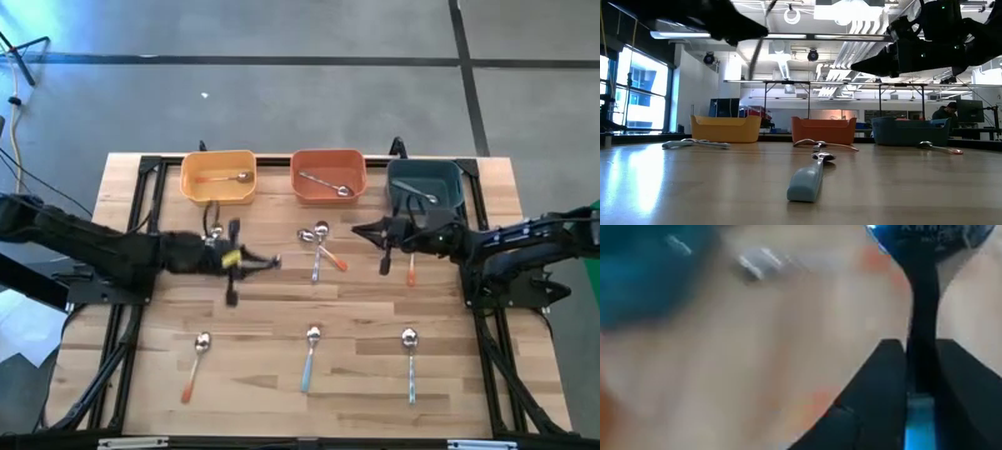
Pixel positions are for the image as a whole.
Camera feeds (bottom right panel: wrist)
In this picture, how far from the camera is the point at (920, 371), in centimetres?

Around 9.2 centimetres

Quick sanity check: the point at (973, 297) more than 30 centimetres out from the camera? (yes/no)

Yes

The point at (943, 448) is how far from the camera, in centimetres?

Around 8.3 centimetres

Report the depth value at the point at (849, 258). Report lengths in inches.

Around 20.2 inches

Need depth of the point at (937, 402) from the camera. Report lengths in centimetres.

Around 8.5 centimetres

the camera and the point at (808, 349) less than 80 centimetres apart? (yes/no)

Yes

